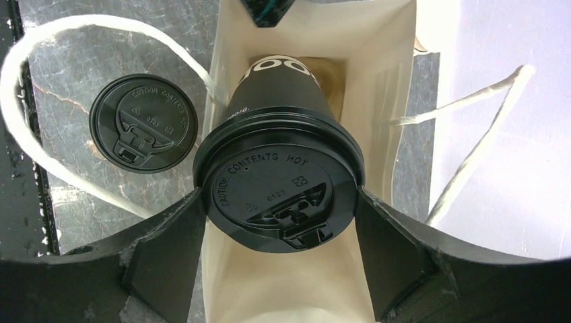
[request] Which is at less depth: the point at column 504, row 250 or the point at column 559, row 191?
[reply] the point at column 559, row 191
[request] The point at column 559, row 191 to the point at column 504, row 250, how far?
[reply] 15.6 cm
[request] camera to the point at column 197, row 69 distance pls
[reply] 38.0 cm
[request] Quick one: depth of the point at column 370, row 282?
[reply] 12.2 cm
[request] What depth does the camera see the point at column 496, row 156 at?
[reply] 58.8 cm
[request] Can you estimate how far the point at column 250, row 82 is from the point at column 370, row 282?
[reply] 12.6 cm
